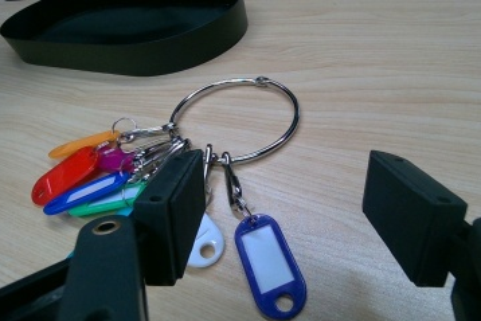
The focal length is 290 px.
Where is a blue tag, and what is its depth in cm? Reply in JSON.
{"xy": [277, 282], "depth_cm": 11.9}
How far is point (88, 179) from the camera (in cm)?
17.6
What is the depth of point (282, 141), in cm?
17.3
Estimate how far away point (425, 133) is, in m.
0.165
